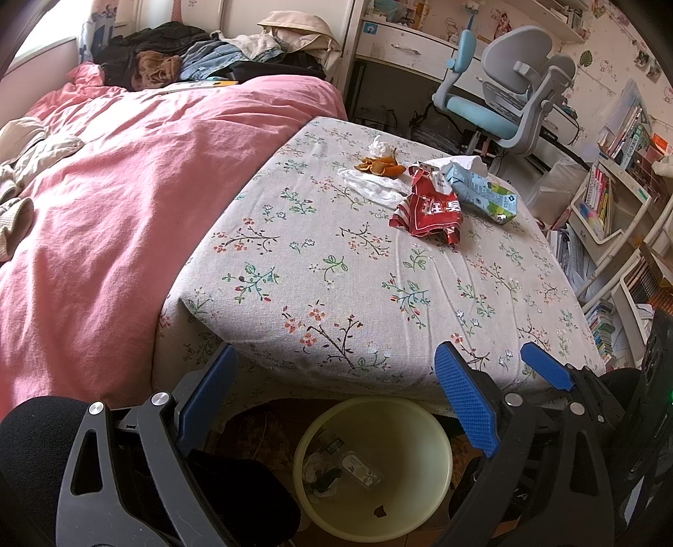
| camera depth of the spot at <250, 173> | 288 millimetres |
| the spot at <253, 90> depth from viewpoint | 392 millimetres |
| distance the spot at <230, 257> to the spot at <279, 463> | 382 millimetres |
| point-to-point distance the spot at <279, 101>–the spot at <409, 187> | 306 millimetres |
| depth to the spot at <230, 257> | 196 millimetres |
| camera distance the spot at <412, 136> minus the spot at <279, 463> | 934 millimetres |
| front-most of the spot at <409, 187>, the spot at <279, 101> | the spot at <409, 187> |
